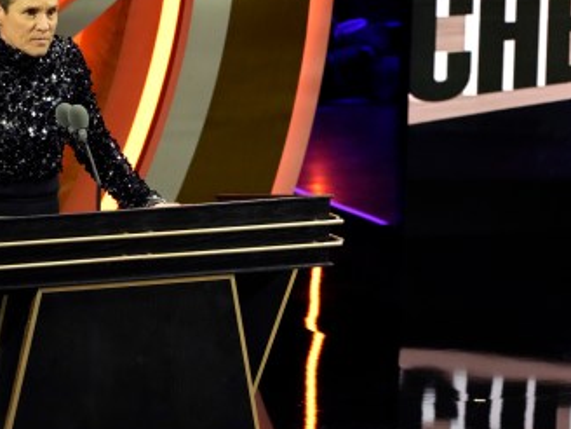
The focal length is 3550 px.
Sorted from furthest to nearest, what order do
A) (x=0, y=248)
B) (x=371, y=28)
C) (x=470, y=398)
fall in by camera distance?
(x=371, y=28)
(x=470, y=398)
(x=0, y=248)

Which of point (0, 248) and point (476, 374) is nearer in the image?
point (0, 248)

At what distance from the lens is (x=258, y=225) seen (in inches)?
277

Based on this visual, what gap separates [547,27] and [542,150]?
2.26ft

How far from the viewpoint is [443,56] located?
17.4 meters

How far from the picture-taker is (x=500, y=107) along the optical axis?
1778 cm

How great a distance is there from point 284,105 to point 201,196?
520 mm

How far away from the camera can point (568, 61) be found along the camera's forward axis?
17916 millimetres

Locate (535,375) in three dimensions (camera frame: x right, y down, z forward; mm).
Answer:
(884, 570, 12555)

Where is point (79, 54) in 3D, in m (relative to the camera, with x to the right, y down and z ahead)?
(-0.44, -0.34, 7.62)

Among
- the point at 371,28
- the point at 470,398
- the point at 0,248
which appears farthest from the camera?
the point at 371,28

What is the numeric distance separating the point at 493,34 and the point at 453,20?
294mm

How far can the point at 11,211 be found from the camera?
7.40 meters

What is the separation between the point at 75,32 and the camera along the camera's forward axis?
12.3 metres

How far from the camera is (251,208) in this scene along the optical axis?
6.99m

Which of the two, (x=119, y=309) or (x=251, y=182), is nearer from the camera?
(x=119, y=309)

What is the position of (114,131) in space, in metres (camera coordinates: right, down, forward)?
(-0.61, -0.30, 12.70)

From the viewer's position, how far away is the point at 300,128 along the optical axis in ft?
43.6

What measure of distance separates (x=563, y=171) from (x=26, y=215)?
11.3 metres

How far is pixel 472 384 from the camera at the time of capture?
12.3 meters

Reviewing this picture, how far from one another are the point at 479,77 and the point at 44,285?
1113cm

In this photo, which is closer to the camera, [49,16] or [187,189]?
[49,16]

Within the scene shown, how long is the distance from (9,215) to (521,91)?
420 inches
